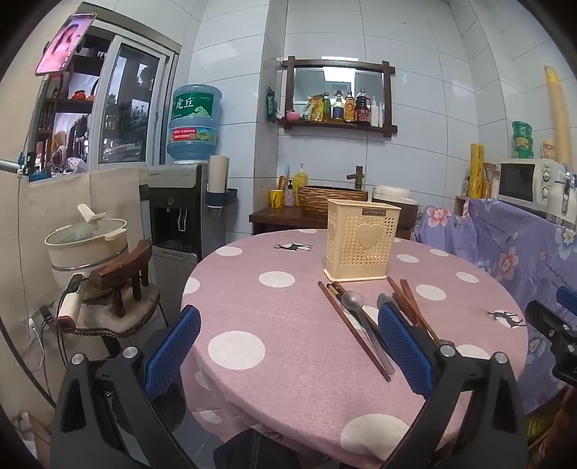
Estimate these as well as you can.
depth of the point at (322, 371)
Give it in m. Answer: Approx. 0.214 metres
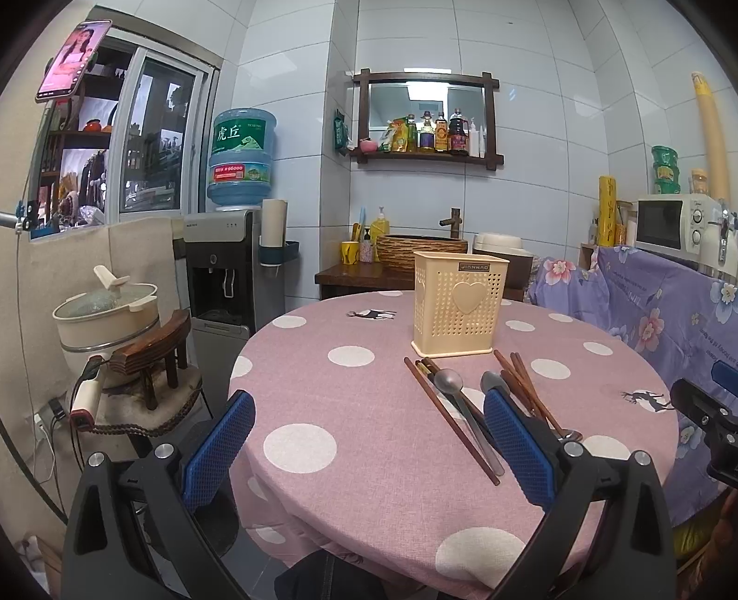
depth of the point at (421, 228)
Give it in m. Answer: Approx. 1.411 metres
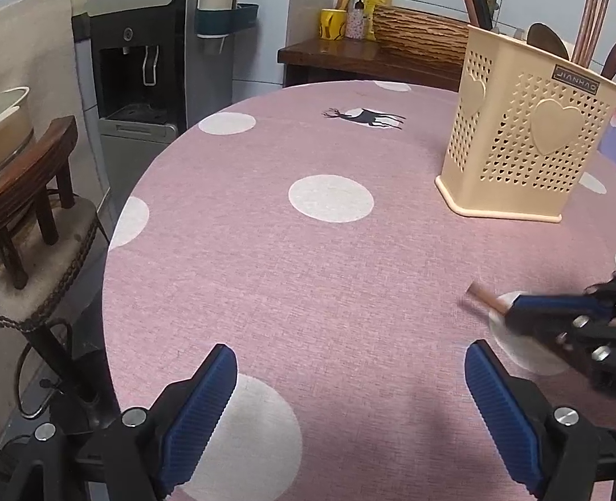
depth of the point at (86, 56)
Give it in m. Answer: Approx. 0.706 metres
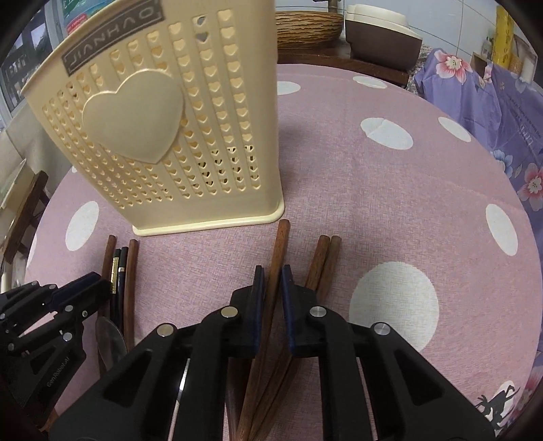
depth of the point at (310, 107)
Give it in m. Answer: Approx. 0.248 metres
